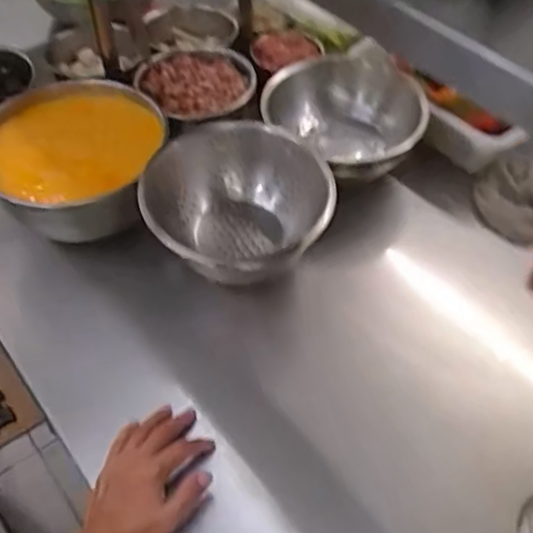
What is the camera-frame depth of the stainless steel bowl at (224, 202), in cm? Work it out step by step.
Opposite edges: (137, 201), (336, 201)
True span across the view ≈ 25.7 cm
Apparent span = 336 - 137 = 199 px
Focal length ≈ 630 px
Depth = focal length · true span / apparent span = 630 · 25.7 / 199 = 81.4 cm
